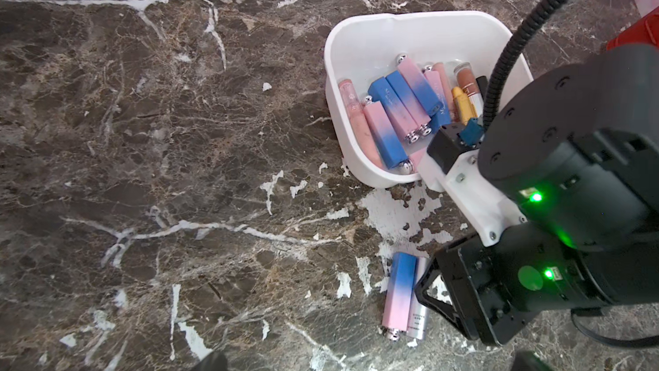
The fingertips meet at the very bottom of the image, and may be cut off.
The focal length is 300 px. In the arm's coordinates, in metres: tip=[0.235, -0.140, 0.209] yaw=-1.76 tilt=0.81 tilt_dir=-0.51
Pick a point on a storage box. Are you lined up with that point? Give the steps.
Storage box: at (414, 21)
Spot straight below the gripper: (301, 318)
Gap right in the picture ≈ 0.096 m
Gap up in the picture ≈ 0.287 m
Picture right, in the arm's axes = (cos(yaw), sin(yaw)) = (cos(-1.76), sin(-1.76)) = (-0.188, -0.982)
Picture up, in the arm's axes = (-sin(yaw), cos(yaw)) = (0.982, -0.188)
Move = gap right * picture right + gap up * picture up = 0.096 * (-0.188, -0.982) + 0.287 * (0.982, -0.188) = (0.264, -0.148) m
New position = tip + move = (0.235, -0.140) + (0.264, -0.148) = (0.499, -0.288) m
Distance to move = sqrt(0.264^2 + (-0.148)^2) = 0.303 m
Lined up (within 0.02 m)? 0.303 >= 0.02, so no
